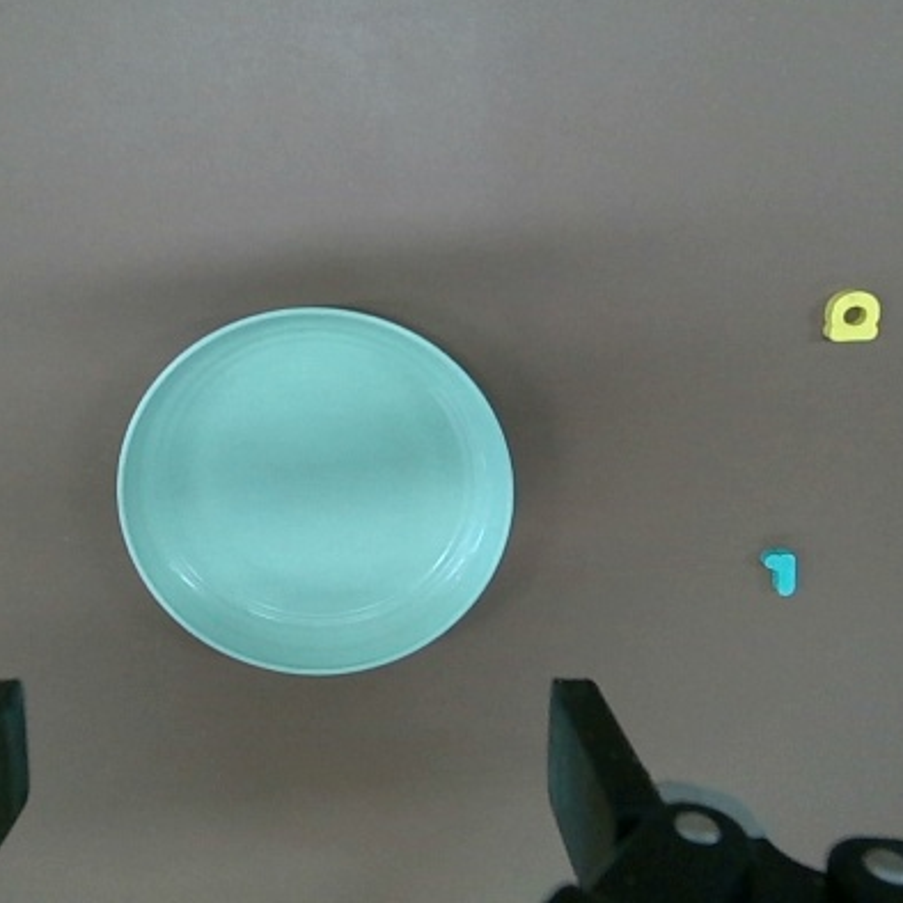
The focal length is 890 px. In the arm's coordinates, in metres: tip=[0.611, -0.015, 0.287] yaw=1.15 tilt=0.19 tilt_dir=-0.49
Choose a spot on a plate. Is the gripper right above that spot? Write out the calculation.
Plate: pixel (317, 468)
Where the gripper would land: (332, 331)
Gap right in the picture ≈ -0.009 m
Gap up in the picture ≈ -0.074 m
Picture right, in the arm's axes = (cos(yaw), sin(yaw)) = (cos(1.15), sin(1.15)) = (0.408, 0.913)
Picture up, in the arm's axes = (-sin(yaw), cos(yaw)) = (-0.913, 0.408)
Move = gap right × picture right + gap up × picture up = -0.009 × (0.408, 0.913) + (-0.074) × (-0.913, 0.408) = (0.064, -0.038) m
Goal = tip + move = (0.611, -0.015) + (0.064, -0.038) = (0.675, -0.053) m
Length of the move = √(0.064² + (-0.038)²) = 0.074 m
Lined up (within 0.02 m)? 0.074 ≥ 0.02, so no
